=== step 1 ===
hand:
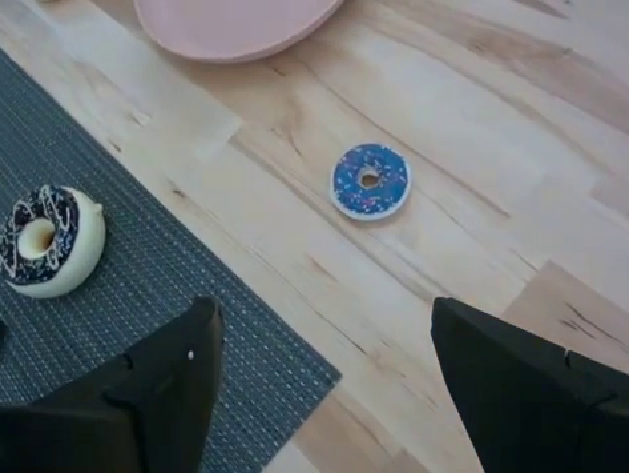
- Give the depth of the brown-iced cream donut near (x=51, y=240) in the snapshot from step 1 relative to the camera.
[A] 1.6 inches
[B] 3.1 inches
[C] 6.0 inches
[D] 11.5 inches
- D
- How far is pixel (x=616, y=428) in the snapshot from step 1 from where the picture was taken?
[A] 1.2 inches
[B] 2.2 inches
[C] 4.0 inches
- B
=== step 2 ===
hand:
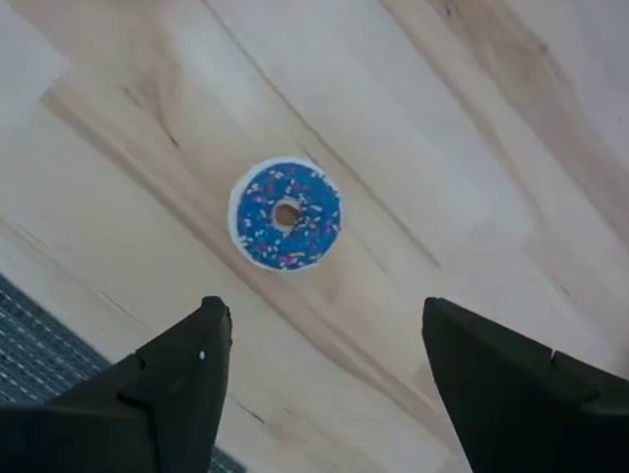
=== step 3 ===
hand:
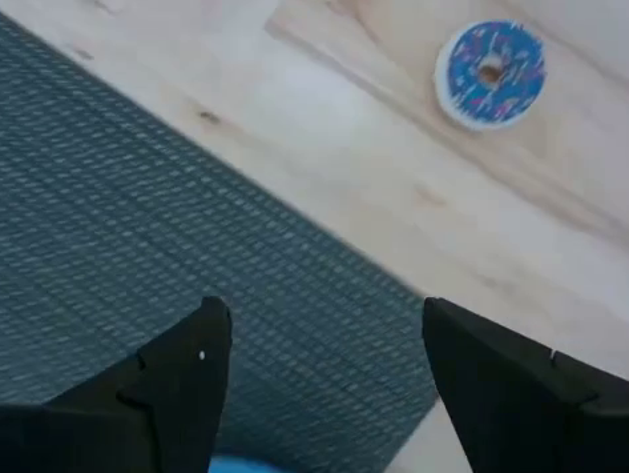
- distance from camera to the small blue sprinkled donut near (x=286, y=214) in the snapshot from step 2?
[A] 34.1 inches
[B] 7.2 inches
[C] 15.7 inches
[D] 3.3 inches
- B
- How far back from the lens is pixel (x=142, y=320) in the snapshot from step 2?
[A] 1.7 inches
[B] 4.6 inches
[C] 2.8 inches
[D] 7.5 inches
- D
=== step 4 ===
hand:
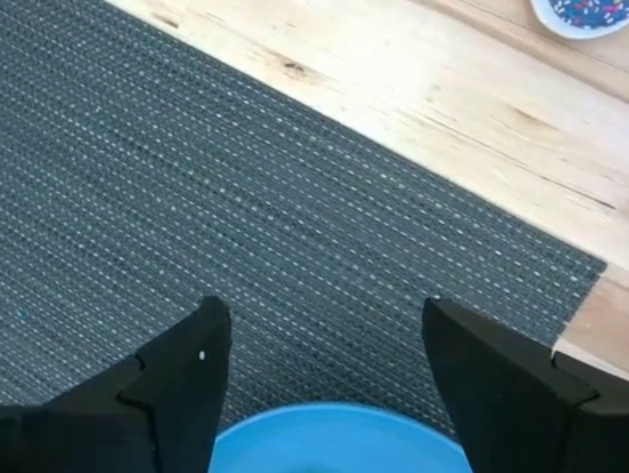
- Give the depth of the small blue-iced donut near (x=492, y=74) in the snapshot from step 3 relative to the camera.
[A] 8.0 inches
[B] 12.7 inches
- A
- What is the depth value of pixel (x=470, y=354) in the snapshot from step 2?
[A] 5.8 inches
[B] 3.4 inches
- B
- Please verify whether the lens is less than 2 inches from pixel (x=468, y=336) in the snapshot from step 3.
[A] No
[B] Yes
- A
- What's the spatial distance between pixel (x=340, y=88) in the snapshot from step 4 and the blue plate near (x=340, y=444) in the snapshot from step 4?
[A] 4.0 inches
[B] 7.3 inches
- B
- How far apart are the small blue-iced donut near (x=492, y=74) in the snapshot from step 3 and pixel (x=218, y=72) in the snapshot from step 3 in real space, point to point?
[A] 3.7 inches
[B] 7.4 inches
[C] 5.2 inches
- C
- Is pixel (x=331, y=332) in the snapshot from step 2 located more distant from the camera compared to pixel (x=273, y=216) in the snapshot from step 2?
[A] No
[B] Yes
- B
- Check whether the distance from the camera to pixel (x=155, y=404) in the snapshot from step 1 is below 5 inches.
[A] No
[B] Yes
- B
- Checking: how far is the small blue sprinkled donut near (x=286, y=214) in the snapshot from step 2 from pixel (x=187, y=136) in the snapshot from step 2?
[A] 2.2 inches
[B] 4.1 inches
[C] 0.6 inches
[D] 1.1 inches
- A
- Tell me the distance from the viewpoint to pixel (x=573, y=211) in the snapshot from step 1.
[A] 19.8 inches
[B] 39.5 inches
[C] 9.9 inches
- C
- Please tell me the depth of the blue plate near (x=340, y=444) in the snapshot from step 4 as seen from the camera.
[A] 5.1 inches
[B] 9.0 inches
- B
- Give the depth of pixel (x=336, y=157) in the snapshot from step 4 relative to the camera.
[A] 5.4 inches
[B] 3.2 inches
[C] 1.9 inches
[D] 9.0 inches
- D
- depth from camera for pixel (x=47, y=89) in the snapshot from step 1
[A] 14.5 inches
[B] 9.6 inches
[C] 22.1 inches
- A
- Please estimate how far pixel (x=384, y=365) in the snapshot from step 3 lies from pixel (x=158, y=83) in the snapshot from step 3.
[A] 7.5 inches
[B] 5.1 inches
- A
